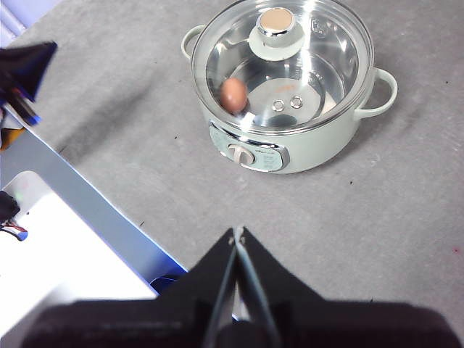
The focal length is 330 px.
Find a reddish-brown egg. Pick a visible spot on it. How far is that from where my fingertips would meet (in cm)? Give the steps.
Where the fingertips would meet: pixel (237, 236), depth: about 13.4 cm
Reddish-brown egg: pixel (233, 95), depth: about 47.8 cm
Ahead = object depth - fingertip depth = 47.8 - 13.4 = 34.4 cm
Right of the fingertips: about -0.6 cm
Down from the fingertips: about -14.0 cm
Straight-line distance = sqrt(ahead^2 + right^2 + down^2) = sqrt(34.4^2 + (-0.6)^2 + (-14.0)^2) = 37.1 cm
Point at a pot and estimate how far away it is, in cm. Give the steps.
Location: (290, 145)
Edge pixels: (207, 122), (369, 33)
Size in pixels = sqrt((369 - 207)^2 + (122 - 33)^2) = 185 px
True size: about 23.7 cm
Distance = focal length * true size / size in pixels = 330 * 23.7 / 185 = 42.3 cm
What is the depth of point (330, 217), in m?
0.48
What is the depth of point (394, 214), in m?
0.47
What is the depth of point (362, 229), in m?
0.46
